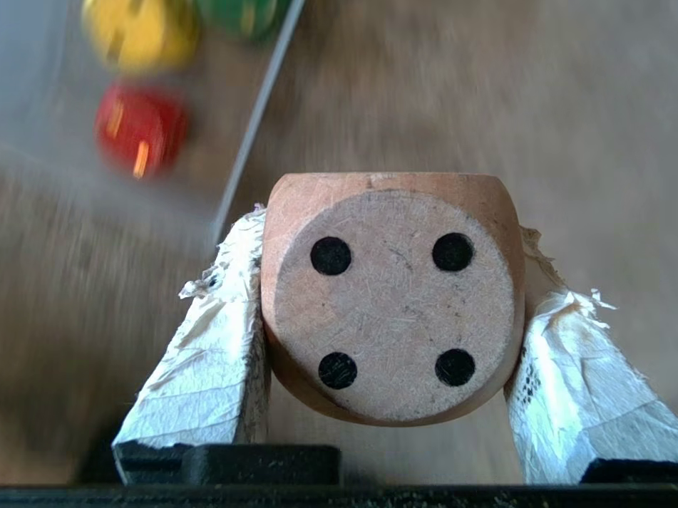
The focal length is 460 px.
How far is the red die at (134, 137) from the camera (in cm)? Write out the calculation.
Real size: about 5.8 cm
Endpoints: (122, 165), (155, 92)
Size in the image = sqrt((155 - 122)^2 + (165 - 92)^2) = 80 px
Distance = focal length * real size / size in the image = 460 * 5.8 / 80 = 33.4 cm
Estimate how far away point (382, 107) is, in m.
0.346
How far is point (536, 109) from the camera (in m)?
0.339
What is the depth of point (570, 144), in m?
0.349
